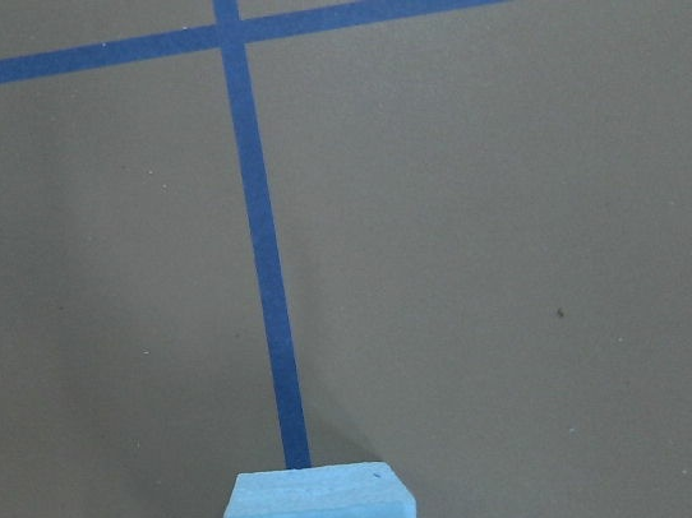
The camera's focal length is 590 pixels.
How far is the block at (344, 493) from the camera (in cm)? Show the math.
True size ≈ 5.6 cm
Endpoints: (230, 501), (407, 490)
Size in the image = sqrt((407 - 230)^2 + (501 - 490)^2) = 177 px
Distance from the camera = focal length * true size / size in the image = 590 * 5.6 / 177 = 18.7 cm
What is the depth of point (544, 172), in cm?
24.2
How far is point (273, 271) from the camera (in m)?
0.240
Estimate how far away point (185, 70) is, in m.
0.244
